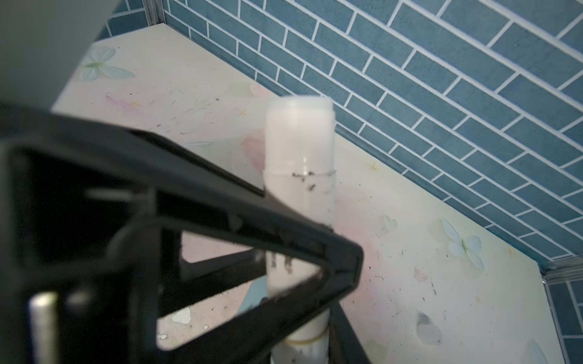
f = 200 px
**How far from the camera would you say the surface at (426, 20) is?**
It's 34.1 centimetres away.

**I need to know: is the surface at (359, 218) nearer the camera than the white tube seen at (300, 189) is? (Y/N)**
N

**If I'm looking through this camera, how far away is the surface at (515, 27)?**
Around 30.3 centimetres.

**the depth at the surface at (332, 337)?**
It's 6.8 centimetres away.

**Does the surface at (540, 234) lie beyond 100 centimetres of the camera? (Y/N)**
N

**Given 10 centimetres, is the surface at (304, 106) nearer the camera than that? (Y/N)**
Y

